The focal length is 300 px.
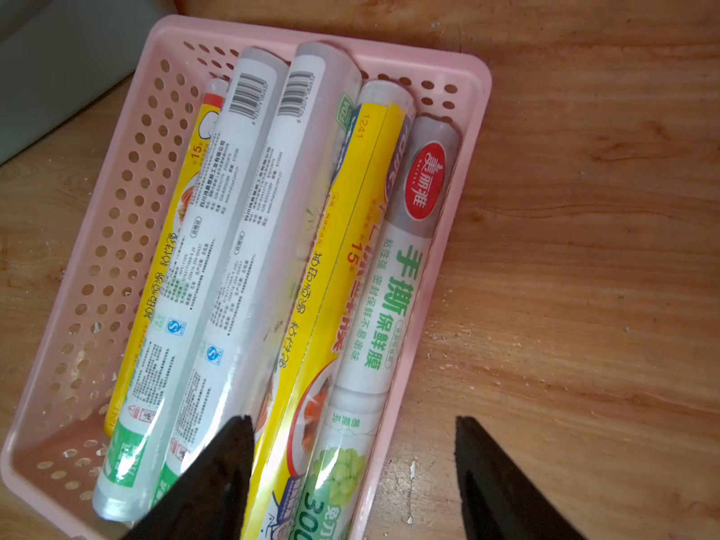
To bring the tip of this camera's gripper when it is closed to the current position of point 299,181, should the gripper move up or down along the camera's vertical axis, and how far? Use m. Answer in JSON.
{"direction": "up", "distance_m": 0.099}

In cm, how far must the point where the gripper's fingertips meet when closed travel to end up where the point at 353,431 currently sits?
11.6

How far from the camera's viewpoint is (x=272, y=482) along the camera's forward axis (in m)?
0.18

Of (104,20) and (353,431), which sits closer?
(353,431)

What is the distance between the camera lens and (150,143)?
0.25 metres

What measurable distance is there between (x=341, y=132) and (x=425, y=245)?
3.50 inches

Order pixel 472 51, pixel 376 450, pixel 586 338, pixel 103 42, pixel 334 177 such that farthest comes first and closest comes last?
pixel 103 42, pixel 472 51, pixel 586 338, pixel 334 177, pixel 376 450

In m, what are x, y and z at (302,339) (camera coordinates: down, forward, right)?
(0.040, 0.186, -0.035)

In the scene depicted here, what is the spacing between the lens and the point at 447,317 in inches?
9.51

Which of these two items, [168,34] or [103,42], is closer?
[168,34]

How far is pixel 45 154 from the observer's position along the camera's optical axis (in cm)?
35.9

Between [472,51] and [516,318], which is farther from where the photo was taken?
[472,51]

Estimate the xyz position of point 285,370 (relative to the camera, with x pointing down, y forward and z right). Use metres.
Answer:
(0.057, 0.187, -0.046)

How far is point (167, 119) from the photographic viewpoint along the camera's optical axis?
0.839 feet

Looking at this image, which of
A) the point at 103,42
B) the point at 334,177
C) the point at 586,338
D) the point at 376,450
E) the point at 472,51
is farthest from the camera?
the point at 103,42

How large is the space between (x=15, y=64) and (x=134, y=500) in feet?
1.23

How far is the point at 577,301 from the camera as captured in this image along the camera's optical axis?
8.78 inches

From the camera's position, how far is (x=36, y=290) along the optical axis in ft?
1.12

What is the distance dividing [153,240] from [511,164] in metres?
0.32

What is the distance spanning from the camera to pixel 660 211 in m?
0.22

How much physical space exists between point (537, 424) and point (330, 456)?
14.9cm

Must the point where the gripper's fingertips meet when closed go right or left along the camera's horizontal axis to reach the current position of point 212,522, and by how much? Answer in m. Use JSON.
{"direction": "left", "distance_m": 0.037}

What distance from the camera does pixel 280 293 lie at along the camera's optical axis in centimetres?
18.6

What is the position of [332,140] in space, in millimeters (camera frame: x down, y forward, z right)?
(-77, 192, -17)

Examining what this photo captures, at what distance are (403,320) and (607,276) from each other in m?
0.15

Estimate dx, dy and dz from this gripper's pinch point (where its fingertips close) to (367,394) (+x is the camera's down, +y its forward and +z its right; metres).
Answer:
(0.028, 0.106, 0.005)

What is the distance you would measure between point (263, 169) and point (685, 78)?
1.025ft
